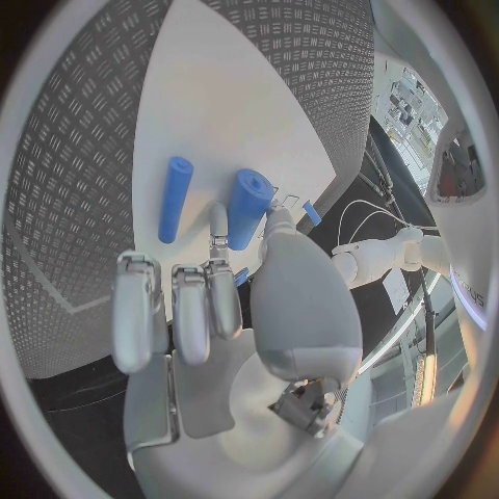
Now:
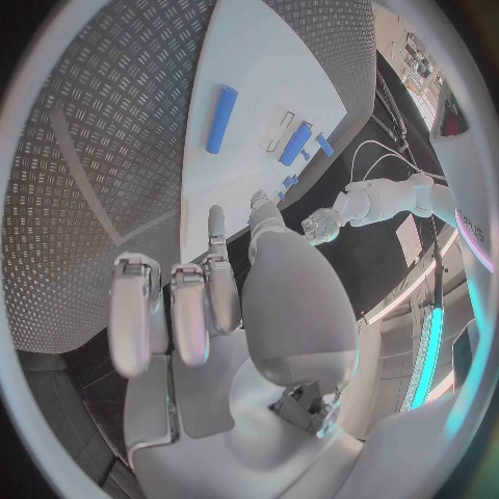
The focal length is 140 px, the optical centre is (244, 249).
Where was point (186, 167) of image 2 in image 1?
[138, 252]
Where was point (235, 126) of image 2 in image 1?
[199, 205]
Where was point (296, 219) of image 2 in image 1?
hidden
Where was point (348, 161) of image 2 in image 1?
[334, 221]
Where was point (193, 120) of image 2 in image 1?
[137, 201]
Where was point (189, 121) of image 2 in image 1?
[132, 202]
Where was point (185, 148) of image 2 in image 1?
[133, 232]
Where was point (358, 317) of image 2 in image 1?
hidden
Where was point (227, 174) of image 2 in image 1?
[193, 254]
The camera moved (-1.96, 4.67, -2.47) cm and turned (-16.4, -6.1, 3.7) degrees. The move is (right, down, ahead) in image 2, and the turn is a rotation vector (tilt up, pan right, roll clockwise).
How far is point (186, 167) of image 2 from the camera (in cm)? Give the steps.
Same point in image 1: (138, 252)
Lens distortion: too large to triangulate
Depth ≈ 13.1 cm
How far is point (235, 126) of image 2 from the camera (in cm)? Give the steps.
Same point in image 1: (199, 205)
Lens distortion: too large to triangulate
Depth ≈ 12.6 cm
